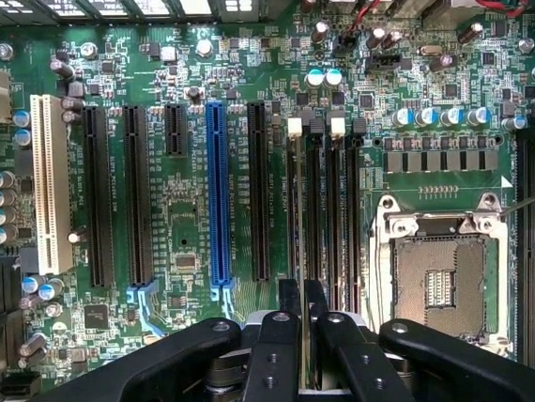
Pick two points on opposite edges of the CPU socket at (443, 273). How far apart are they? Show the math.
Real size ≈ 8.1 cm
Edges: (364, 275), (509, 273)
Size in the image = √((509 - 364)² + (275 - 273)²) = 145 px
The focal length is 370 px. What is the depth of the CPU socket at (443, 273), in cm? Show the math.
Depth = focal length · real size / size in the image = 370 · 8.1 / 145 = 20.7 cm
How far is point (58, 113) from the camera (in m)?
0.179
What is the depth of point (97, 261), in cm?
18.3
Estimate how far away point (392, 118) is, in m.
0.193
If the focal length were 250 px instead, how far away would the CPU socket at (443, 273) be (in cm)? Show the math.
Depth = focal length · real size / size in the image = 250 · 8.1 / 145 = 14.0 cm
